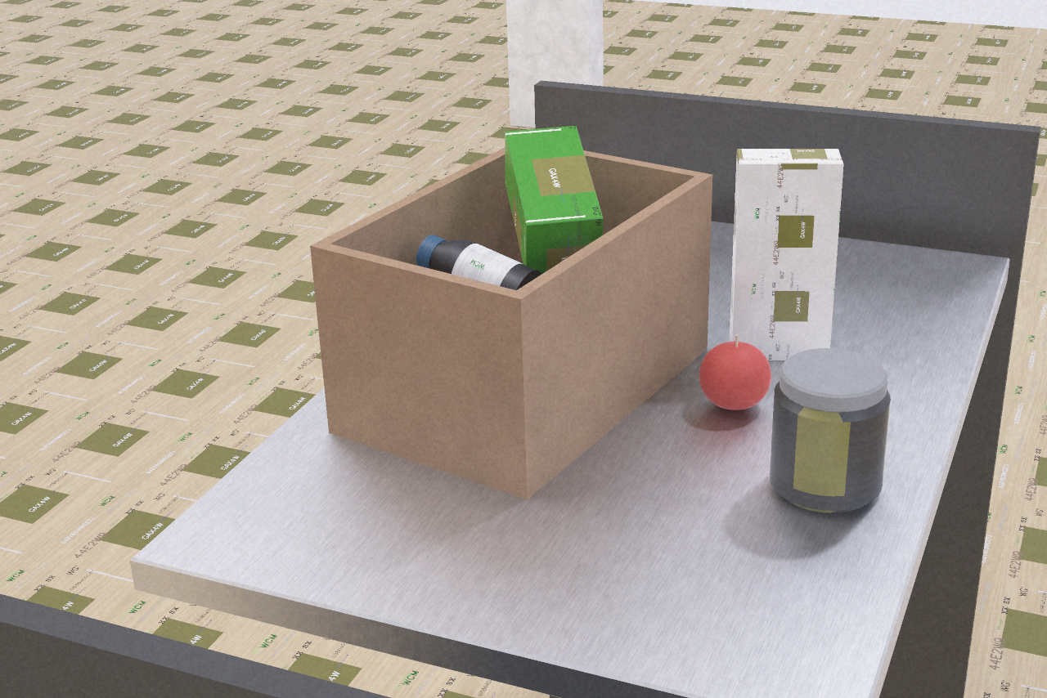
- the jar at x=829, y=430 depth estimate (meters): 1.07
- closest between point x=133, y=17 and the box at x=550, y=194: box at x=550, y=194
- point x=1008, y=113 camera distance (meters): 4.40
